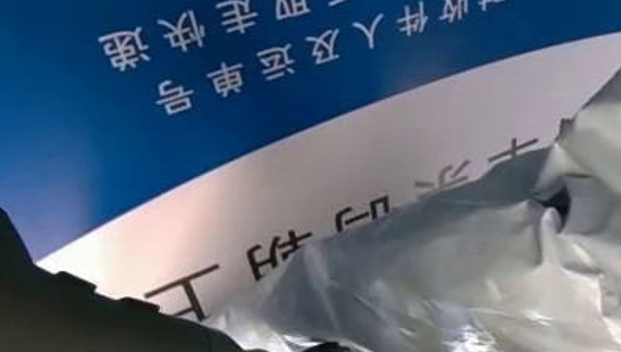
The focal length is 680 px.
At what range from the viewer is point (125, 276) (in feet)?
0.963

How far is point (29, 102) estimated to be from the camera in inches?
9.40

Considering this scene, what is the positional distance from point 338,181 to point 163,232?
7.7 centimetres

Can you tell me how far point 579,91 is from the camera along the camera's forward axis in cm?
33.8

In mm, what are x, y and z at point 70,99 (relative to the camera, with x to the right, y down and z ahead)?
(-78, -25, 243)

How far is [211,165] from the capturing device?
278 mm

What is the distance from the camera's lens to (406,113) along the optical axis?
0.302 meters

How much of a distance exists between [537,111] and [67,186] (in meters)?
0.216

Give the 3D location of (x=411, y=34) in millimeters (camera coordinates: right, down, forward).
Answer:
(42, -58, 279)

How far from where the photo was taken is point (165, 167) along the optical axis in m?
0.271

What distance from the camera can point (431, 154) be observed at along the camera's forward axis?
0.322m

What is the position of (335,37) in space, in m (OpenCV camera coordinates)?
(0.011, -0.053, 0.267)

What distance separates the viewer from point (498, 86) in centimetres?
31.5

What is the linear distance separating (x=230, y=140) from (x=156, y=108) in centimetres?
3.2

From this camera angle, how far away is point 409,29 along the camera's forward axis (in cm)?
27.8
